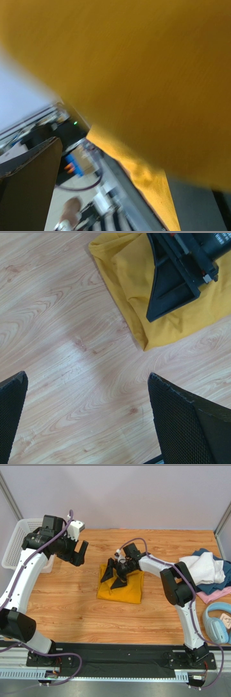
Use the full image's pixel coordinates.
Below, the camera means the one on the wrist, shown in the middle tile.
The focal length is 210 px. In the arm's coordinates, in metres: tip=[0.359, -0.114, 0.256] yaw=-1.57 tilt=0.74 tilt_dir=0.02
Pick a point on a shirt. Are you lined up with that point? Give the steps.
Shirt: pixel (126, 276)
Going straight down, the gripper lands at: (90, 343)
Error right in the image ~ 0.062 m
Error up in the image ~ 0.119 m
Image right, in the arm's axes = (cos(yaw), sin(yaw)) = (cos(-1.57), sin(-1.57)) = (0.001, -1.000)
Image up, in the arm's axes = (-sin(yaw), cos(yaw)) = (1.000, 0.001)
Move = error right * image right + error up * image up = 0.062 * (0.001, -1.000) + 0.119 * (1.000, 0.001) = (0.119, -0.062) m
New position = tip + move = (0.359, -0.114) + (0.119, -0.062) = (0.478, -0.176) m
Distance to move = sqrt(0.119**2 + (-0.062)**2) = 0.134 m
Lined up (within 0.02 m)? 0.134 >= 0.02, so no
